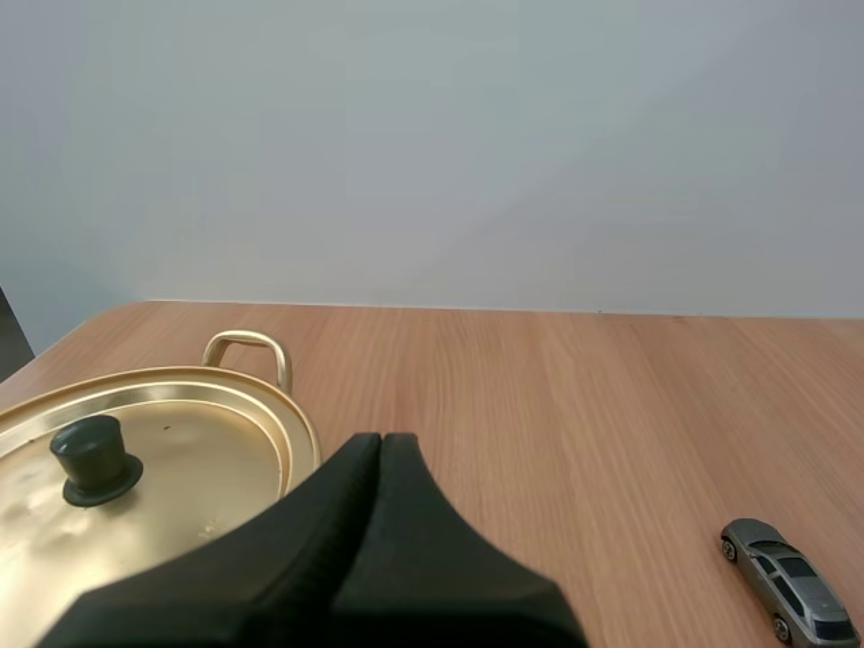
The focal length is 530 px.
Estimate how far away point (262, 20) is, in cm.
39.2
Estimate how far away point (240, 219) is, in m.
0.473
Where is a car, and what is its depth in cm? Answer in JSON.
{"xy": [789, 598], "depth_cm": 22.6}
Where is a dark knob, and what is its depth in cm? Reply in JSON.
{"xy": [95, 458], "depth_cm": 19.6}
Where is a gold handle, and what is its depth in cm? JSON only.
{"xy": [249, 359], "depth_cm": 42.2}
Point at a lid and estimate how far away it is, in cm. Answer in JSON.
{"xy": [149, 467], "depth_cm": 22.3}
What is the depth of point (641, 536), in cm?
27.6
